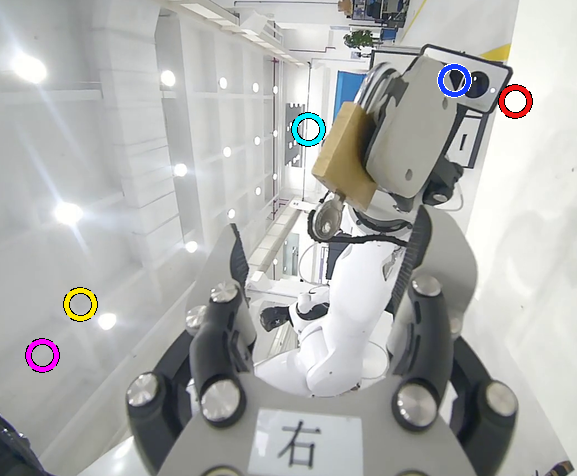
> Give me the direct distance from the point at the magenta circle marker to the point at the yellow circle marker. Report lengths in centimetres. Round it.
Roughly 62 cm.
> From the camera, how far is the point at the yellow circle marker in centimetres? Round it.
Roughly 327 cm.
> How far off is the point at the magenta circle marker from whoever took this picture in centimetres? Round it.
Roughly 292 cm.
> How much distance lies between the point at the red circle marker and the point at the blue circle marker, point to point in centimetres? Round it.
Roughly 27 cm.
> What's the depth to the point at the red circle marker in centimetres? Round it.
Roughly 33 cm.
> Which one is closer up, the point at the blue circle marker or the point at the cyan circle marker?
The point at the blue circle marker.
